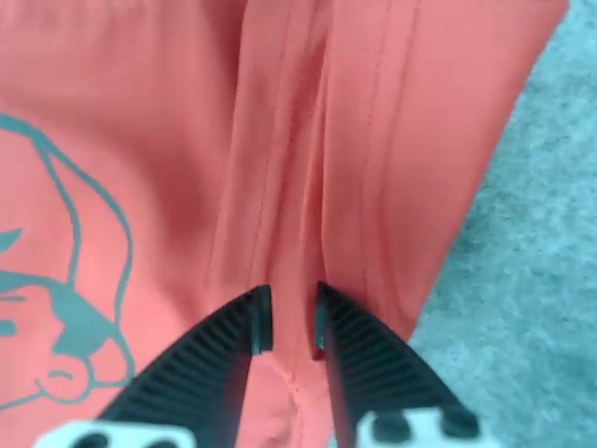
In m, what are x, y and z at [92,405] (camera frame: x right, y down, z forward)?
(-0.078, 0.069, 0.161)

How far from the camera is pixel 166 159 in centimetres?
12.8

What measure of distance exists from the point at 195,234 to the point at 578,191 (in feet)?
0.377

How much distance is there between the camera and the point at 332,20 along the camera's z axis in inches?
4.23

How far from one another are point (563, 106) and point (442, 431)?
0.312 feet

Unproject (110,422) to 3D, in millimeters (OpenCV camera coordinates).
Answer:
(-35, 37, 79)

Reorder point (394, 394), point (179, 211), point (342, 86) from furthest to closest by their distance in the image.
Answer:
point (179, 211) → point (342, 86) → point (394, 394)

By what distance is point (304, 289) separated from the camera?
0.423ft

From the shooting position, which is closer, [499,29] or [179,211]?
[499,29]

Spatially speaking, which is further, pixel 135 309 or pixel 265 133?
pixel 135 309

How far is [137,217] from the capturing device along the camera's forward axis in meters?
0.132

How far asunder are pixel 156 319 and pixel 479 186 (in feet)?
0.368

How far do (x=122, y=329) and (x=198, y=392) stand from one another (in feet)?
0.234

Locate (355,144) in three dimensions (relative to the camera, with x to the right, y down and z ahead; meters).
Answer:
(0.016, -0.022, 0.114)

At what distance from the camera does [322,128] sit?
115 millimetres

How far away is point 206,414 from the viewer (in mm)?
84

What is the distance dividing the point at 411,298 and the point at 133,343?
9.7cm

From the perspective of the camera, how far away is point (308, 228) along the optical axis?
0.404 feet

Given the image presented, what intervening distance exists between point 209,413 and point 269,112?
7.6 centimetres

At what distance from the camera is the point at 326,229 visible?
122 mm

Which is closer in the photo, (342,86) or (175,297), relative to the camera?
(342,86)

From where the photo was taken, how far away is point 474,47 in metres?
0.105

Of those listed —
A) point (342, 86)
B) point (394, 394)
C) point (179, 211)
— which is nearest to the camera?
point (394, 394)
